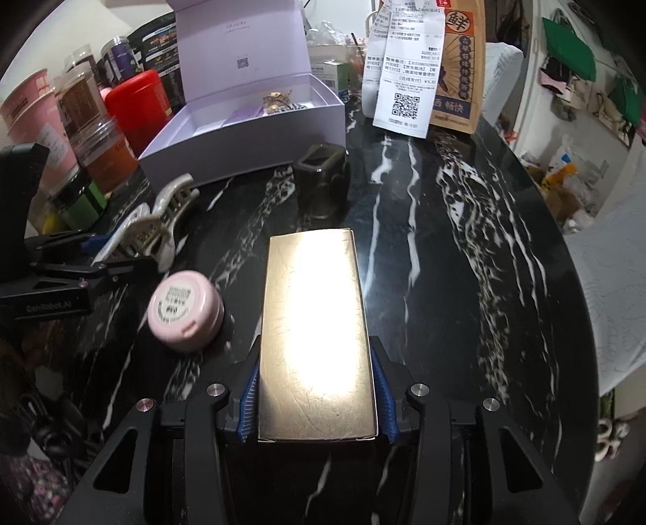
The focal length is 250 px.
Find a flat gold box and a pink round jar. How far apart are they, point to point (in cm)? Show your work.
Flat gold box: at (317, 335), depth ≈ 9.8 cm
Pink round jar: at (184, 313), depth ≈ 12.6 cm
Offset across the image ≈ 7.6 cm
Depth offset = 12.6 − 9.8 = 2.8 cm
Distance = √(offset across the image² + depth offset²) = √(7.6² + 2.8²) = 8.1 cm
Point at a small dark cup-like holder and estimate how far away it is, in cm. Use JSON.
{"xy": [321, 182], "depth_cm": 16.2}
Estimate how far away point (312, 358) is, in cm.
9.3
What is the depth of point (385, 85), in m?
0.235
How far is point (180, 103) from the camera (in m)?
0.323
